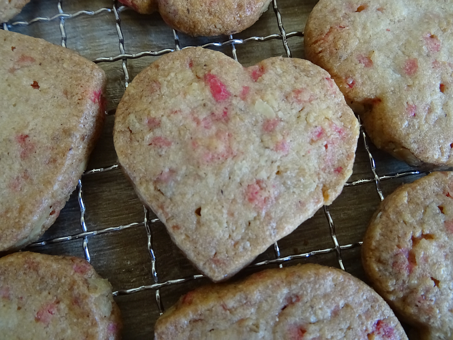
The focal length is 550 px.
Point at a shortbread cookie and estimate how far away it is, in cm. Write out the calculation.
Pixel: (233, 151)
Edges: (115, 149), (353, 151)
Apparent size = √((353 - 115)² + (151 - 149)²) = 238 px
True size ≈ 5.5 cm
Distance = focal length × true size / apparent size = 550 × 5.5 / 238 = 12.7 cm
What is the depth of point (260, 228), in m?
0.123
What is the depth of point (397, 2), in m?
0.144
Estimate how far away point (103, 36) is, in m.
0.155
